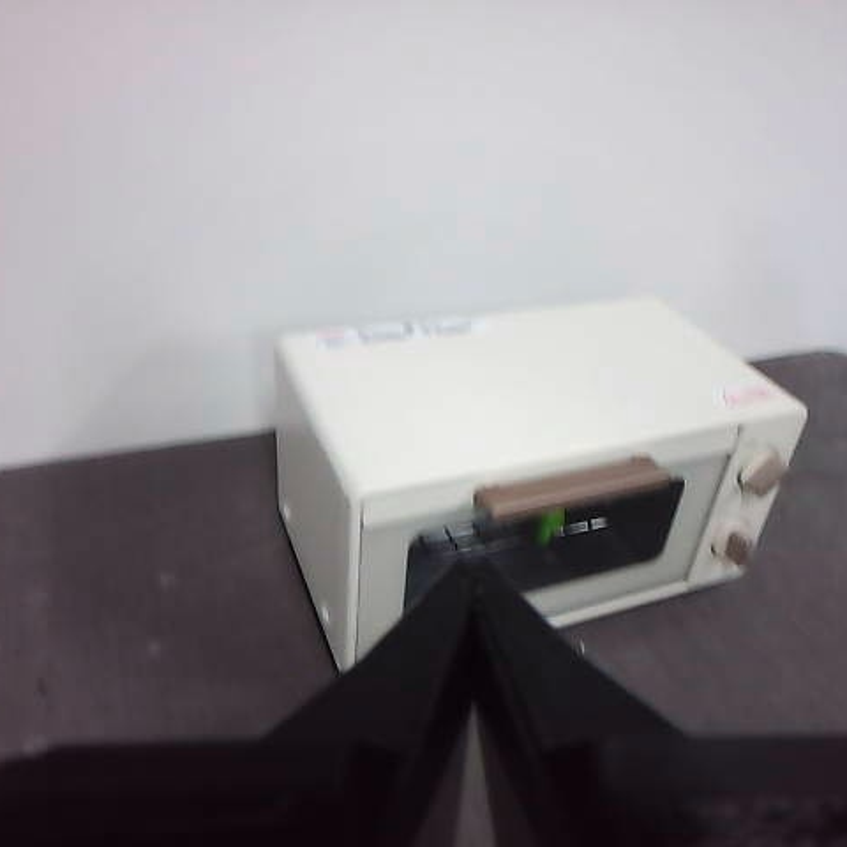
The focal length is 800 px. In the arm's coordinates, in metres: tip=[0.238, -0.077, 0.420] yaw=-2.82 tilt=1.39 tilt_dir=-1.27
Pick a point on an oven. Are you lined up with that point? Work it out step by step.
Oven: pixel (535, 459)
Spot straight below the gripper: below the image
Offset right in the image ≈ 0.060 m
Offset up in the image ≈ 0.342 m
Image right, in the arm's axes = (cos(yaw), sin(yaw)) = (cos(-2.82), sin(-2.82)) = (-0.949, -0.316)
Image up, in the arm's axes = (-sin(yaw), cos(yaw)) = (0.316, -0.949)
Move = offset right * image right + offset up * image up = 0.060 * (-0.949, -0.316) + 0.342 * (0.316, -0.949) = (0.051, -0.344) m
New position = tip + move = (0.238, -0.077) + (0.051, -0.344) = (0.289, -0.421) m
Distance to move = sqrt(0.051^2 + (-0.344)^2) = 0.348 m
Lined up (within 0.02 m)? 0.348 >= 0.02, so no
